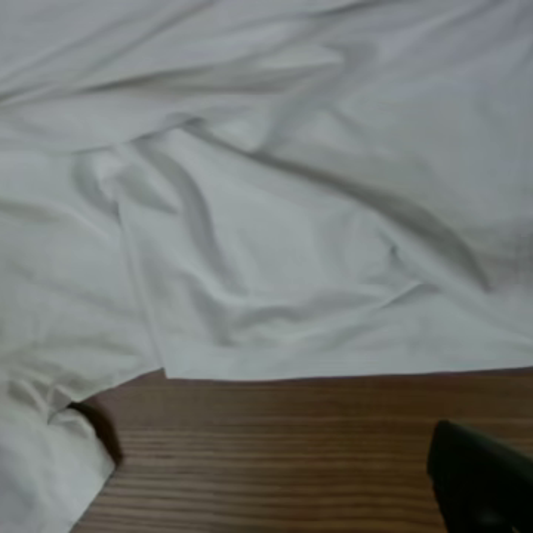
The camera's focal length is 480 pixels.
Operator: Estimate the distance between the fingertips and the white cloth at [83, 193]. (Unit: m)
Robot: 0.268 metres
